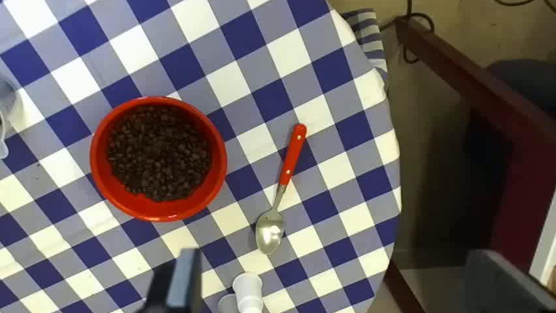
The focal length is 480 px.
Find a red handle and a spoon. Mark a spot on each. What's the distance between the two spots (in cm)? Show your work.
Red handle: pixel (299, 131), depth ≈ 62.1 cm
Spoon: pixel (270, 221), depth ≈ 67.6 cm
Difference across the image ≈ 12.3 cm
Depth difference = 67.6 - 62.1 = 5.5 cm
Total distance = sqrt(difference across the image^2 + depth difference^2) = sqrt(12.3^2 + 5.5^2) = 13.5 cm
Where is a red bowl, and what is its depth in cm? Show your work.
Position in the image: (137, 205)
Edge pixels: (89, 159), (225, 159)
Size in pixels = 225 - 89 = 136 px
Real size ≈ 16.3 cm
Depth = focal length * real size / size in pixels = 480 * 16.3 / 136 = 57.5 cm
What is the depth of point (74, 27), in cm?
55.1
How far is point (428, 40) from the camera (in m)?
1.12
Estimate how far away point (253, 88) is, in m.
0.60
